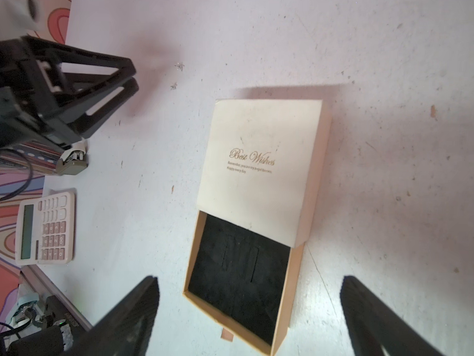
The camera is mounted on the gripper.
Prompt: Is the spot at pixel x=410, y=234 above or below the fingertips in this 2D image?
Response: Above.

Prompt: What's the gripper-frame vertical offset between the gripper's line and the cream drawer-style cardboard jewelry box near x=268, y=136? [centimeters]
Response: 3.7 cm up.

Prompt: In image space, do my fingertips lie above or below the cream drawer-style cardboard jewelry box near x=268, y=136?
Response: Below.

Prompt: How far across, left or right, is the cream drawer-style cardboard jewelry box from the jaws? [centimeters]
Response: 1.3 cm right.

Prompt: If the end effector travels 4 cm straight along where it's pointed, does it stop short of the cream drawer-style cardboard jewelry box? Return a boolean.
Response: True

